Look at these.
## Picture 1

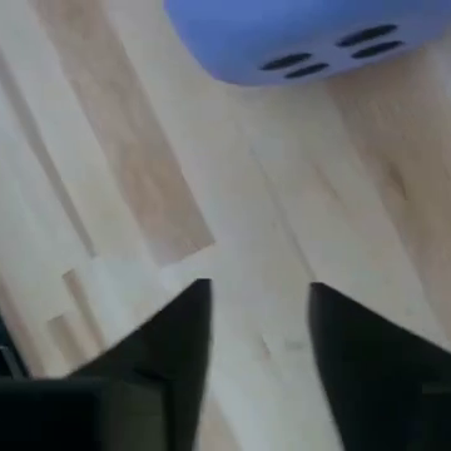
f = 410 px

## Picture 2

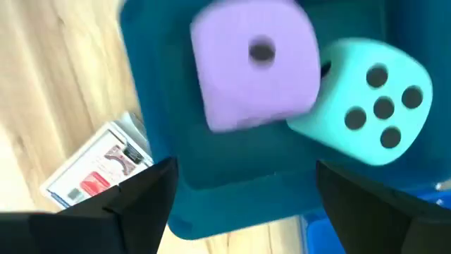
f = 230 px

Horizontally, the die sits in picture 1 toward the right.
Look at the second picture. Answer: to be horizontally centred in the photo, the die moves left.
